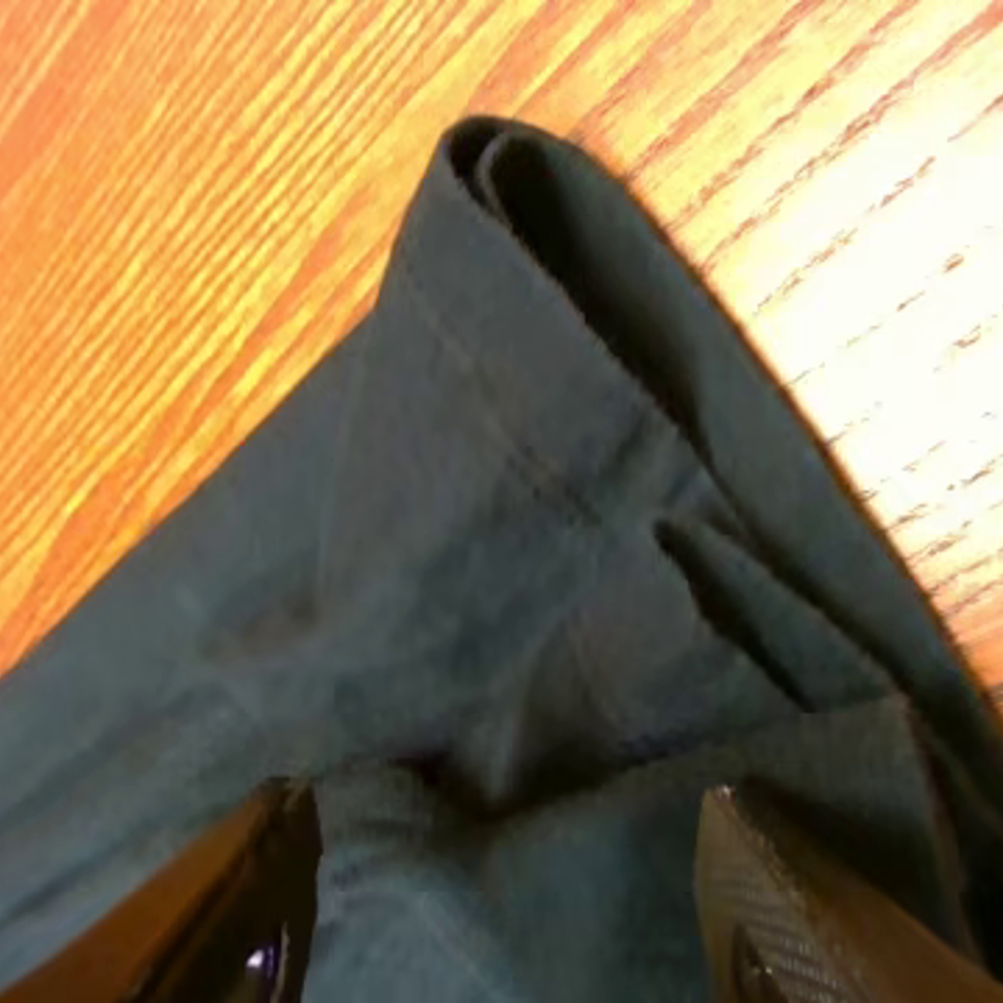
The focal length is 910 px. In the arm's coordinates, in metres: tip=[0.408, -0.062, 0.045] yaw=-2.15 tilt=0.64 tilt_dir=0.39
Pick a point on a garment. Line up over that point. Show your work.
Garment: at (527, 603)
Where the gripper would land: (657, 718)
Error right in the picture ≈ -0.023 m
Error up in the picture ≈ 0.014 m
Picture right, in the arm's axes = (cos(yaw), sin(yaw)) = (cos(-2.15), sin(-2.15)) = (-0.547, -0.837)
Picture up, in the arm's axes = (-sin(yaw), cos(yaw)) = (0.837, -0.547)
Move = error right · picture right + error up · picture up = -0.023 · (-0.547, -0.837) + 0.014 · (0.837, -0.547) = (0.024, 0.012) m
Goal = tip + move = (0.408, -0.062) + (0.024, 0.012) = (0.432, -0.050) m
Length of the move = √(0.024² + 0.012²) = 0.027 m
Lined up to begin with (within 0.02 m)? 0.027 ≥ 0.02, so no
